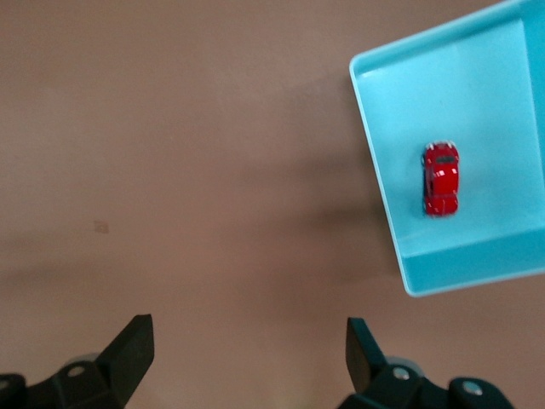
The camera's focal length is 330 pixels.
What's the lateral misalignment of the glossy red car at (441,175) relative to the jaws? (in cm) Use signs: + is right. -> 24.7
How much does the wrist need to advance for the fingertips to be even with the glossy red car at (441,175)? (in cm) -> 30.2
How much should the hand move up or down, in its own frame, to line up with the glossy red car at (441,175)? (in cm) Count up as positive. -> 6.8
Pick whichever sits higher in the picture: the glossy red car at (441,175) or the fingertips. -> the glossy red car at (441,175)
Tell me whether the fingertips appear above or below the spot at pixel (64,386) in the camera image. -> above
